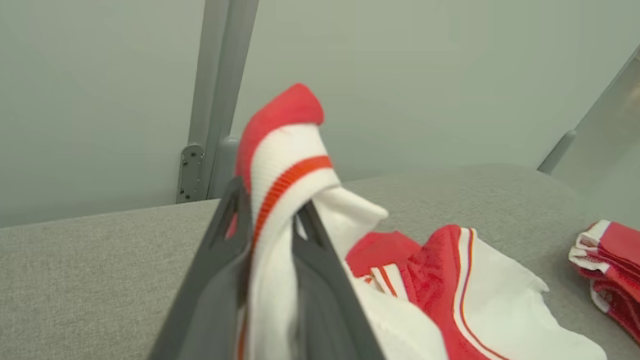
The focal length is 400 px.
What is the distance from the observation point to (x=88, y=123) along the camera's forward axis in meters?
0.492

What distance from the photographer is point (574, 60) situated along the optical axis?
972mm

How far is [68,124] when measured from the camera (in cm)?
47.7

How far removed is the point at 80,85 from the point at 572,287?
0.584 m

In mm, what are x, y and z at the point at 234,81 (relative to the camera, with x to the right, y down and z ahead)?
(-125, -146, 572)

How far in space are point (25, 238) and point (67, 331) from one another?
0.092 m

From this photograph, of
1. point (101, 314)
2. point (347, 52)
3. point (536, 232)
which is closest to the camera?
point (101, 314)

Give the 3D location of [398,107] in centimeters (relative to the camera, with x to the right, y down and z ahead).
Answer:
(14.4, -13.8, 78.5)

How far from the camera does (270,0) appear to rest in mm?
523

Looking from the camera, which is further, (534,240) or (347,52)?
(347,52)

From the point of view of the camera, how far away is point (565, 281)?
16.97 inches

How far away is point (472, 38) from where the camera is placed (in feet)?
2.493

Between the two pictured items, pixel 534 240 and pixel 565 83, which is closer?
pixel 534 240

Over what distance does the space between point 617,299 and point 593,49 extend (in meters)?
0.783

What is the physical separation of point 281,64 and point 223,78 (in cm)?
9.2

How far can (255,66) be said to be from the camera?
575 millimetres

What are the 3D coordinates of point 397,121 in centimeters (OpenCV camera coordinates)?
(14.7, -11.5, 81.2)

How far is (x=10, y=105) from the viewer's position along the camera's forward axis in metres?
0.425

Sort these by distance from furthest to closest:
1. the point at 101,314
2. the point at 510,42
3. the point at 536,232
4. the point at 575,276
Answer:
the point at 510,42, the point at 536,232, the point at 575,276, the point at 101,314

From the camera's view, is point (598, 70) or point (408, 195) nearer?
point (408, 195)

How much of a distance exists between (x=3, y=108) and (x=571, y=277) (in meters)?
0.658

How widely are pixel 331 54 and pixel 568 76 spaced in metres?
0.664

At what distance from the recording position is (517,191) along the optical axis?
0.585 metres
